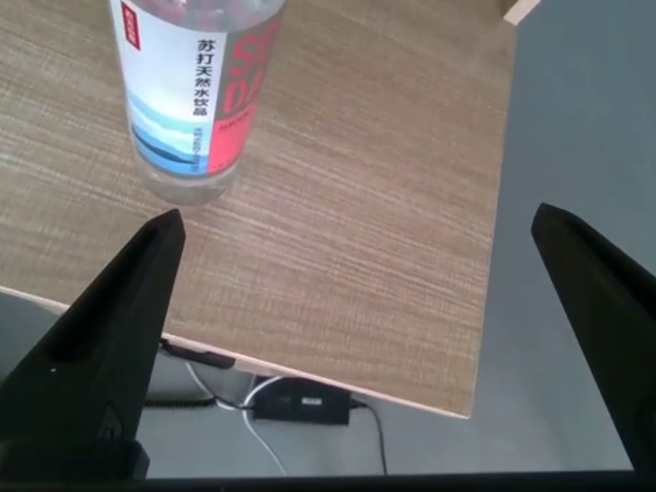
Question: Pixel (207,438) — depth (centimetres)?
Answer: Estimated at 92.5 centimetres.

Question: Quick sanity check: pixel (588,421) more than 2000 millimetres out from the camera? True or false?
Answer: false

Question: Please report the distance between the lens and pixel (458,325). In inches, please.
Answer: Estimated at 11.8 inches.

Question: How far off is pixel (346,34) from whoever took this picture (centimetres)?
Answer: I'd say 32.0 centimetres.

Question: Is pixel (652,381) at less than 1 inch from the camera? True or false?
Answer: false

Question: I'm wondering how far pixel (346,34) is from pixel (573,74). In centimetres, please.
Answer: 148.4 centimetres

